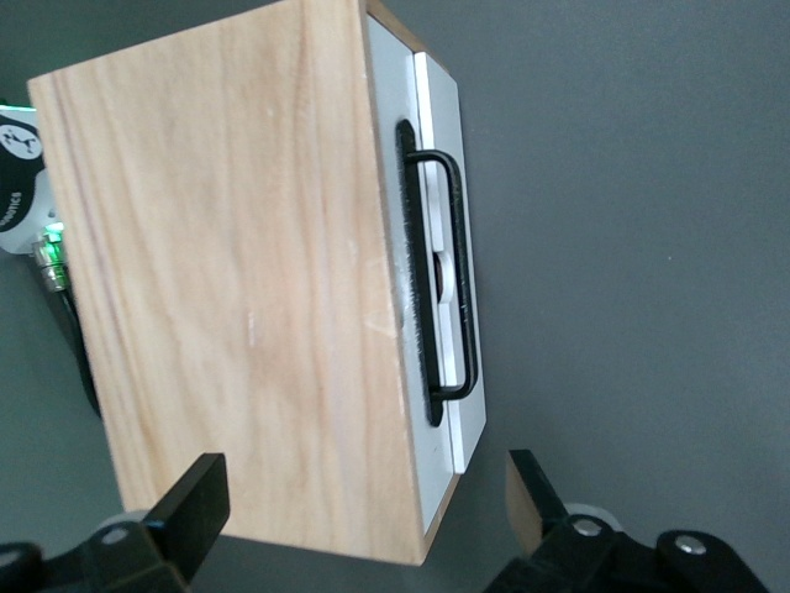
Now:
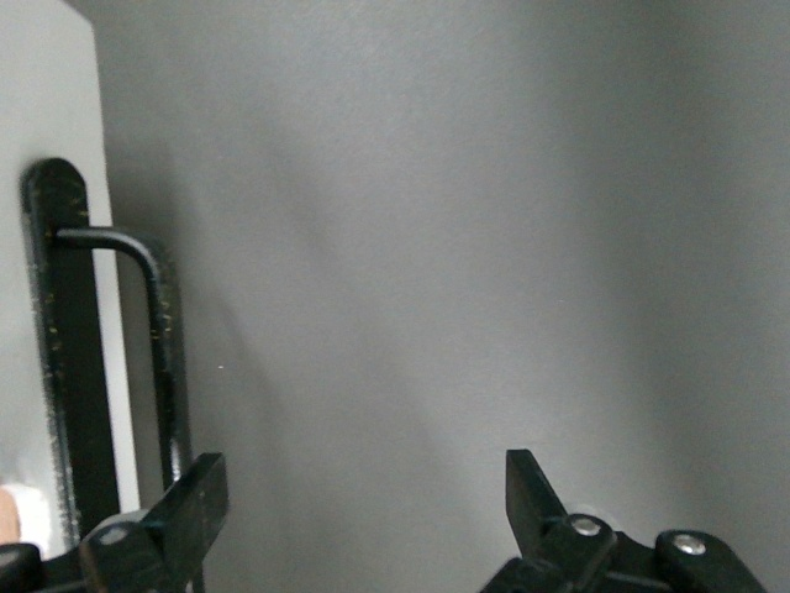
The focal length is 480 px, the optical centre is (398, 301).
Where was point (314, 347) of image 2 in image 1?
[753, 243]
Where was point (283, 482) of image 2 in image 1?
[714, 353]
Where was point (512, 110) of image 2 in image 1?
out of view
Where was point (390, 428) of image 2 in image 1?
out of view
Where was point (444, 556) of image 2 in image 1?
out of view
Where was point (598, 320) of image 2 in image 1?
out of view
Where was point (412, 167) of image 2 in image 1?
out of view
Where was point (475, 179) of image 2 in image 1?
out of view
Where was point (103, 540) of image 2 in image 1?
on the gripper
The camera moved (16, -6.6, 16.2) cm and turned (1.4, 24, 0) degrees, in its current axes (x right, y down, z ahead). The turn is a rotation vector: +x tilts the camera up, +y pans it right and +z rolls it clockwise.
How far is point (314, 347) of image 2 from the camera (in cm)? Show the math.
In image 1: (753, 243)
Lens distortion: small
Corrected for the turn = (753, 243) rotated by (-1.4, -24, 0) degrees = (504, 264)
Disparity in x = 504 − 314 = 190 px
Pixels from centre = 504 − 398 = 106 px
Depth = (focal length × move right − pixels from centre × move ahead) / disparity = (480 × 16 − 106 × 16.2) / 190 = (7680 − 1717.2) / 190 = 5962.8 / 190 = 31.4 cm
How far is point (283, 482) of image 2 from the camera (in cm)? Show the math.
In image 1: (714, 353)
Lens distortion: small
Corrected for the turn = (714, 353) rotated by (-1.4, -24, 0) degrees = (478, 356)
Disparity in x = 478 − 283 = 195 px
Pixels from centre = 478 − 398 = 80 px
Depth = (focal length × move right − pixels from centre × move ahead) / disparity = (480 × 16 − 80 × 16.2) / 195 = (7680 − 1296) / 195 = 6384 / 195 = 32.7 cm
